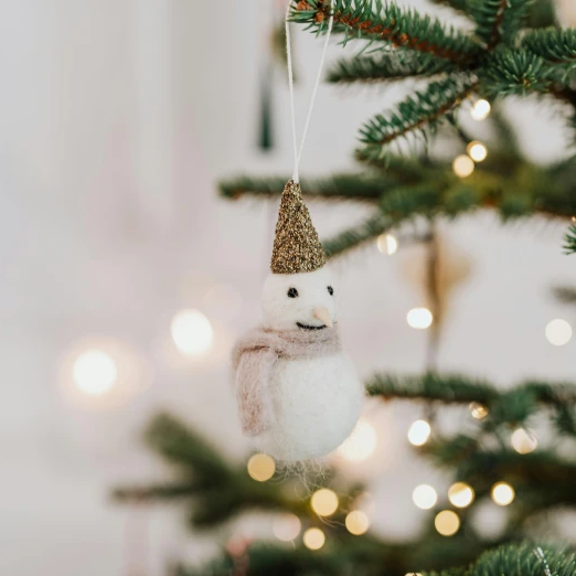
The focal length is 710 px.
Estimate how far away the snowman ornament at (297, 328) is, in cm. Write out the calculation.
Edges: (283, 190), (350, 434)
Actual size ≈ 14.7 cm
Size in the image = √((350 - 283)² + (434 - 190)²) = 253 px
Depth = focal length × actual size / size in the image = 710 × 14.7 / 253 = 41.3 cm
